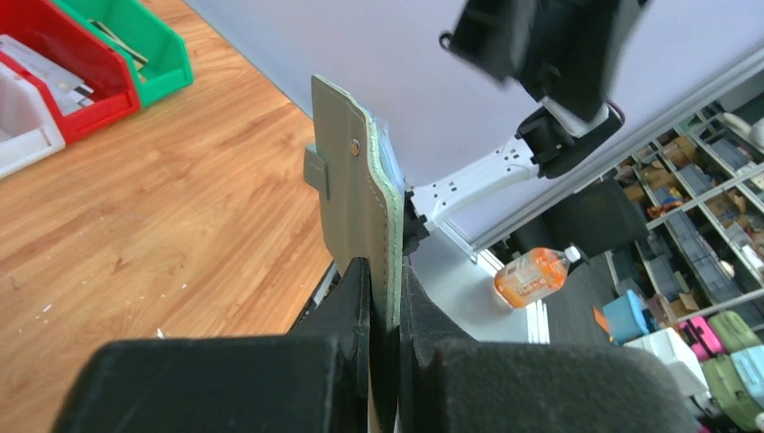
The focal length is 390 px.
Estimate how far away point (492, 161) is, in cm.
59.2
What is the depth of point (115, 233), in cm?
44.3
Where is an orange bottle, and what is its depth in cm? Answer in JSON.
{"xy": [534, 274], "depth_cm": 87.7}
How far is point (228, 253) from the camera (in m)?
0.525
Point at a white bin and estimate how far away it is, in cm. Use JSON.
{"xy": [30, 135], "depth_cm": 39.7}
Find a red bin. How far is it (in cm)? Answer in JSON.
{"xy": [32, 22], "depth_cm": 47.1}
